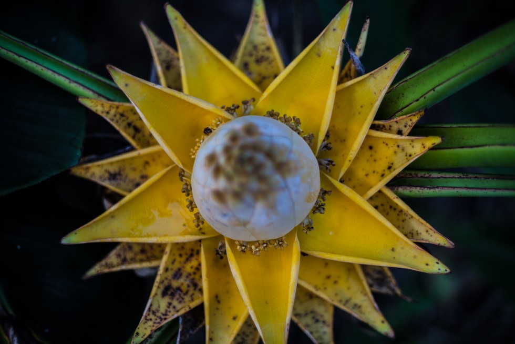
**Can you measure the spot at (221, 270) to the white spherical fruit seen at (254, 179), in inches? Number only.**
2.4

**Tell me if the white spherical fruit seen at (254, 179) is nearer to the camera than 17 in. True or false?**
True.

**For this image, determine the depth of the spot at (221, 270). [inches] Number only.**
9.6

